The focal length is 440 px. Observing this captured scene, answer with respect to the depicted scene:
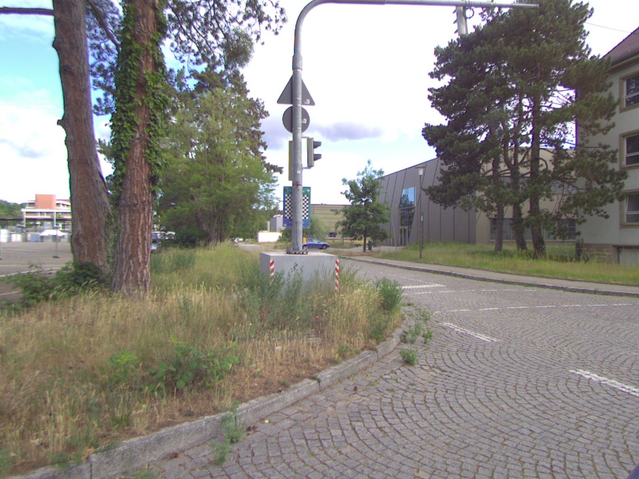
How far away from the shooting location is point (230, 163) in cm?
3788

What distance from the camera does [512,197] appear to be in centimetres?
2451

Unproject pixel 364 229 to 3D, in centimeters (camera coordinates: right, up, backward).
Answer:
(360, 83, -3587)

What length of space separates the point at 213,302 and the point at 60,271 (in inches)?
159

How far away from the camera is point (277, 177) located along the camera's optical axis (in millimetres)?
37202

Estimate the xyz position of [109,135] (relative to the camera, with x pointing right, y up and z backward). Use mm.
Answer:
(-3729, 1778, -7746)

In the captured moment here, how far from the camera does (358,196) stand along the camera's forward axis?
38339mm

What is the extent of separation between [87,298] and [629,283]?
15550 mm

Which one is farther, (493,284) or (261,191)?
(261,191)

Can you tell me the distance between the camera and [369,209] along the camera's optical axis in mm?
36647

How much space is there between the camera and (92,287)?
27.8ft

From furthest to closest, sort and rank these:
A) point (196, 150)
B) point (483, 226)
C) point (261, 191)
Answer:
point (483, 226) > point (196, 150) > point (261, 191)

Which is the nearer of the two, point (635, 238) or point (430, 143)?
point (635, 238)

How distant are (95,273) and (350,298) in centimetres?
501

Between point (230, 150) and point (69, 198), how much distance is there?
102ft

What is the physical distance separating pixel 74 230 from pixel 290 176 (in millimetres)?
4447

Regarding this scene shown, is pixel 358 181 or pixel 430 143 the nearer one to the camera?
pixel 430 143

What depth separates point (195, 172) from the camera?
3937cm

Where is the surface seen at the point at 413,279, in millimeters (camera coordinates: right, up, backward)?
(3279, -1329, -15547)

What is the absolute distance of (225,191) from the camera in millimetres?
35285

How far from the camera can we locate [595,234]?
30.0m

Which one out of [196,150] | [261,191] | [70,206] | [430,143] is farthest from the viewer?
[196,150]

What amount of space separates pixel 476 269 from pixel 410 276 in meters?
4.39
